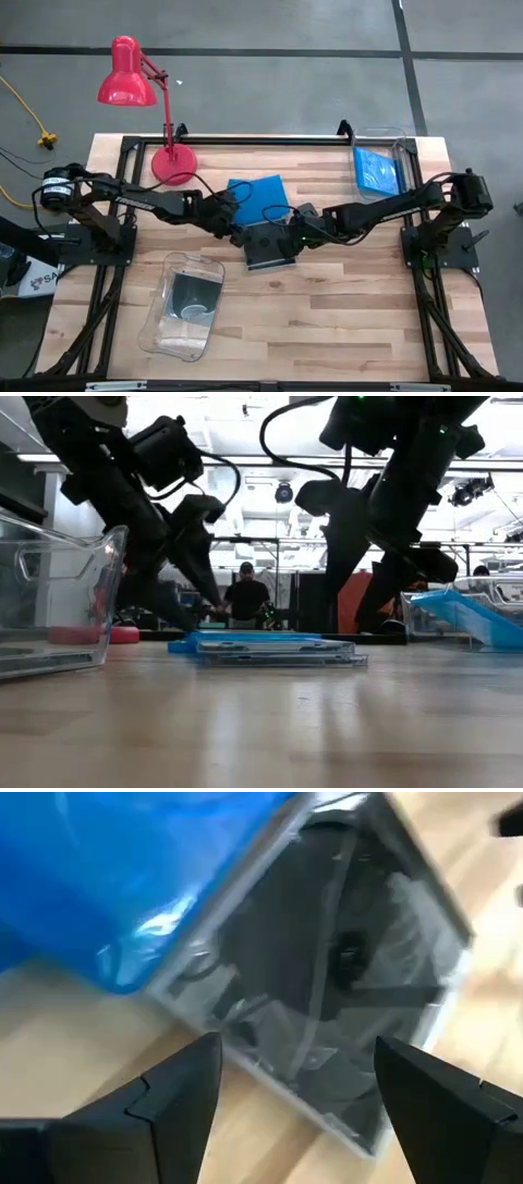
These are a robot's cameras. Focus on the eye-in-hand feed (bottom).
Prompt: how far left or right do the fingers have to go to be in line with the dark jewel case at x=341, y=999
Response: Something like 2.0 centimeters right.

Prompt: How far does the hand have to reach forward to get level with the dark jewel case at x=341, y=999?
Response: About 5.3 centimeters.

